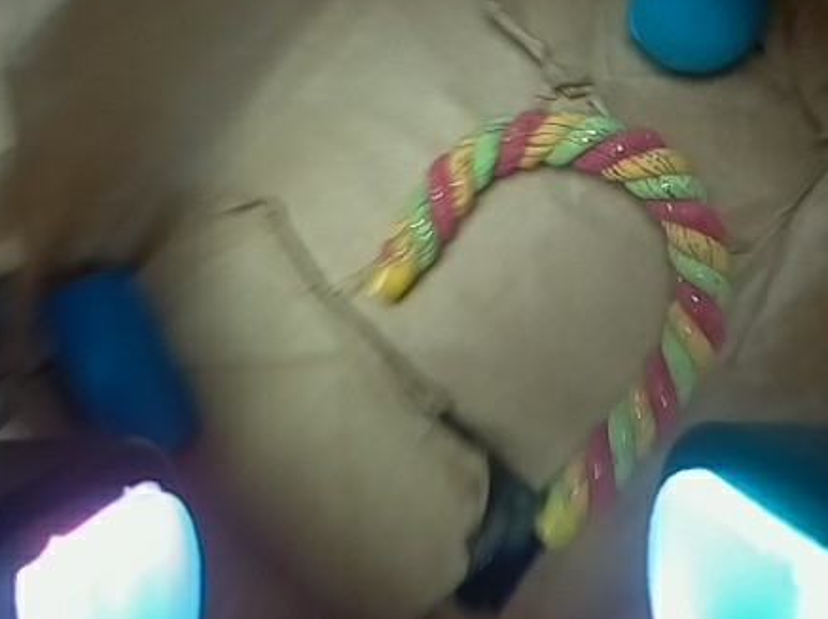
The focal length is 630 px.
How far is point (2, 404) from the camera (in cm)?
12.6
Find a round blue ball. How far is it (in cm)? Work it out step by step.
Position in the image: (696, 10)
Endpoints: (630, 6), (768, 6)
Apparent span = 768 - 630 = 138 px
True span ~ 3.9 cm
Depth = focal length * true span / apparent span = 630 * 3.9 / 138 = 17.8 cm
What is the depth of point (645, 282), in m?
0.202
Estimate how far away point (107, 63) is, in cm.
17.4
